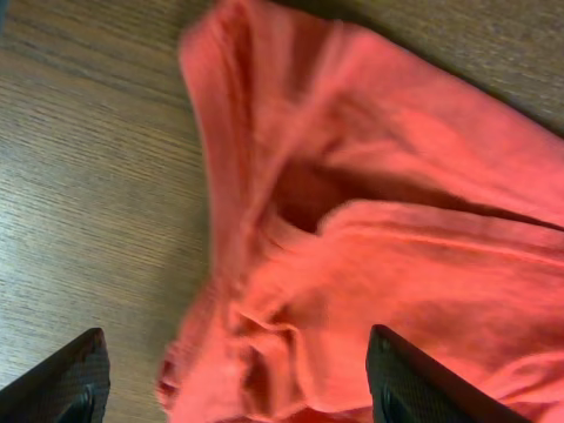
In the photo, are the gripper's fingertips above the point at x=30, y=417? yes
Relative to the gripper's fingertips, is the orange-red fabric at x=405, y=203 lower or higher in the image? higher
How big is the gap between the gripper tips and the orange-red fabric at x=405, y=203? 0.109 m
